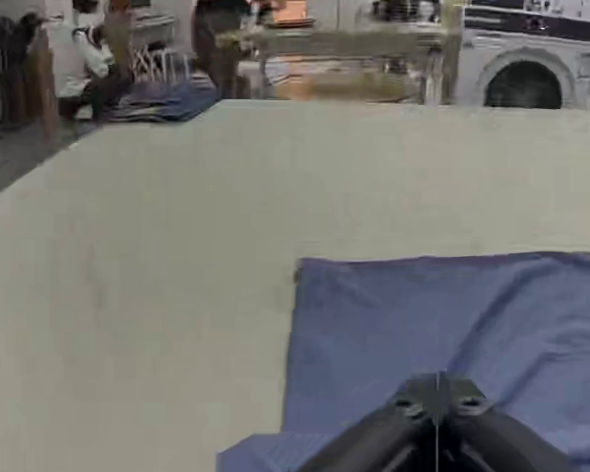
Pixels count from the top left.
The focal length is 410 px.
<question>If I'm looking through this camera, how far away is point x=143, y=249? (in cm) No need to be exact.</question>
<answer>Point x=143, y=249 sits about 54 centimeters away.</answer>
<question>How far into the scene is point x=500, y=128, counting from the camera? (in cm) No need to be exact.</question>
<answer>I'd estimate 86 centimeters.</answer>
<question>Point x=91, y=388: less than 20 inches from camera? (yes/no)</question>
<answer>yes</answer>
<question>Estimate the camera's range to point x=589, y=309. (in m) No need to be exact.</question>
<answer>I'd say 0.33 meters.</answer>
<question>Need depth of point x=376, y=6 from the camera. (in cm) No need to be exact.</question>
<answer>Roughly 260 centimeters.</answer>
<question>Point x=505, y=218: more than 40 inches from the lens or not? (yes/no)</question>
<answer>no</answer>
